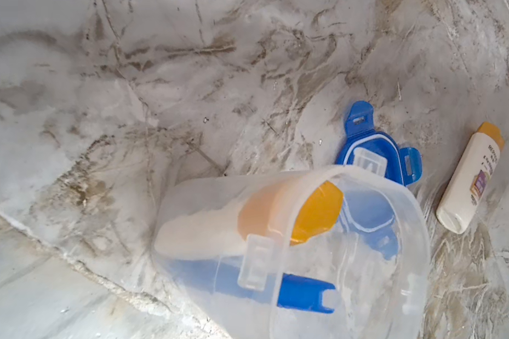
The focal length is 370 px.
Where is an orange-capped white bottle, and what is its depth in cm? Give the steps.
Pixel: (478, 162)
Endpoints: (447, 229), (494, 125)
Size in the image = sqrt((494 - 447)^2 + (229 - 125)^2) = 114 px
Physical size: about 12.6 cm
Depth = focal length * physical size / size in the image = 370 * 12.6 / 114 = 40.9 cm
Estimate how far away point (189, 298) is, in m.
0.25
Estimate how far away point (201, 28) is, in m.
0.25
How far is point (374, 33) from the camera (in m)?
0.33
